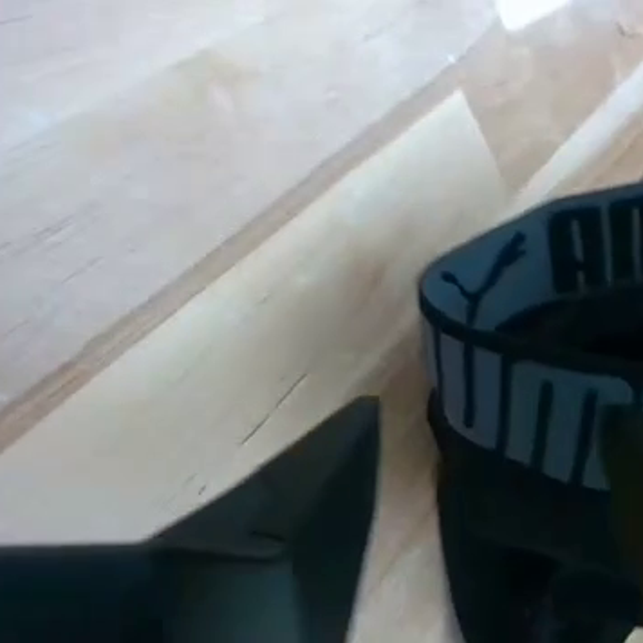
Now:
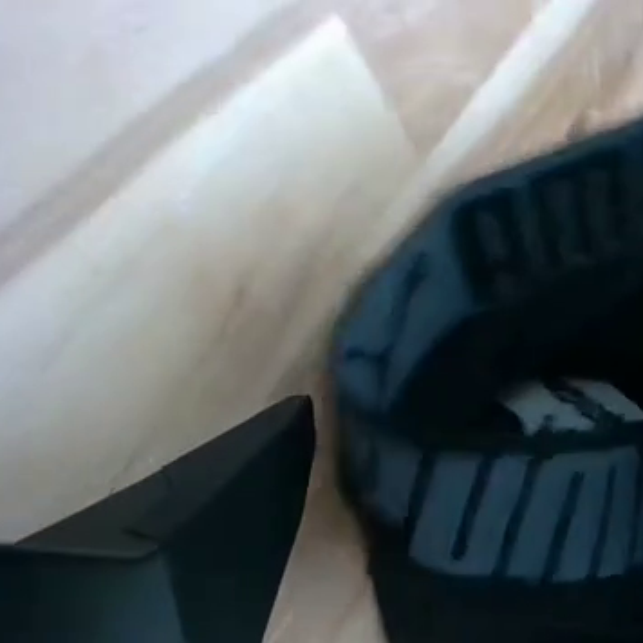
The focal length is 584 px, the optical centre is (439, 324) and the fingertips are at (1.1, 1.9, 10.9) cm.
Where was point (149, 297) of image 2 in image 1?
[319, 276]
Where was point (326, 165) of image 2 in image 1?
[442, 197]
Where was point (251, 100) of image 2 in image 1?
[396, 151]
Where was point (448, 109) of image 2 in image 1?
[536, 160]
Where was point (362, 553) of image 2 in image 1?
[434, 469]
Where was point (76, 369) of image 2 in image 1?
[272, 317]
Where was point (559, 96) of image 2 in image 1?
[632, 152]
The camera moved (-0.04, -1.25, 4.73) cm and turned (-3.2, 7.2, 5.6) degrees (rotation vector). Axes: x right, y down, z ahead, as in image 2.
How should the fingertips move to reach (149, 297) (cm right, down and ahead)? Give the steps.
In image 1: (319, 276)
Lens distortion: small
Corrected for the turn = (319, 276) rotated by (3.2, -7.2, -5.6) degrees = (233, 257)
Disparity in x = 233 - 149 = 84 px
Pixels from centre = 233 - 439 = -206 px
Depth = (focal length * move right - pixels from centre * move ahead) / disparity = (584 * (-0.04) - (-206) * 4.73) / 84 = (-23.36 - (-974.38)) / 84 = 951.02 / 84 = 11.3 cm
Right of the camera = (x - centre x) * depth / focal length = (149 - 439) * 11.3 / 584 = -5.6 cm
Down from the camera = (y - centre y) * depth / focal length = (297 - 324) * 11.3 / 584 = -0.5 cm
From the fingertips = (right, down, depth) - fingertips = (-5.6, -0.5, 11.3) - (1.1, 1.9, 10.9) = (-6.7, -2.4, 0.4) cm
Between the fingers? no
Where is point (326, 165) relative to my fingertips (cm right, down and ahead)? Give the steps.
In image 1: (442, 197)
Lens distortion: small
Corrected for the turn = (442, 197) rotated by (3.2, -7.2, -5.6) degrees = (354, 165)
Disparity in x = 354 - 326 = 28 px
Pixels from centre = 354 - 439 = -85 px
Depth = (focal length * move right - pixels from centre * move ahead) / disparity = (584 * (-0.04) - (-85) * 4.73) / 28 = (-23.36 - (-402.05)) / 28 = 378.69 / 28 = 13.5 cm
Right of the camera = (x - centre x) * depth / focal length = (326 - 439) * 13.5 / 584 = -2.6 cm
Down from the camera = (y - centre y) * depth / focal length = (165 - 324) * 13.5 / 584 = -3.7 cm
From the fingertips = (right, down, depth) - fingertips = (-2.6, -3.7, 13.5) - (1.1, 1.9, 10.9) = (-3.7, -5.6, 2.6) cm
Between the fingers? no
